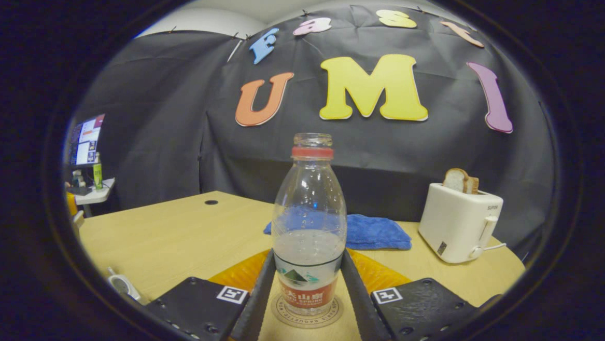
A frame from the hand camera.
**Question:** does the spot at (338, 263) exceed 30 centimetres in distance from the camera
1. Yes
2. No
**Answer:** 2.

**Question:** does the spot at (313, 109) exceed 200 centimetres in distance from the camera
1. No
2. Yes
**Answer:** 1.

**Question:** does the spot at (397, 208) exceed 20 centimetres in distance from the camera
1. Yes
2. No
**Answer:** 1.

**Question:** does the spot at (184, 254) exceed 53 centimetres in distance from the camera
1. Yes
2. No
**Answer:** 2.

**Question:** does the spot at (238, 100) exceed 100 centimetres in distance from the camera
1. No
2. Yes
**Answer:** 1.

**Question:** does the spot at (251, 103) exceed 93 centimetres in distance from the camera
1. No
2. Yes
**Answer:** 1.

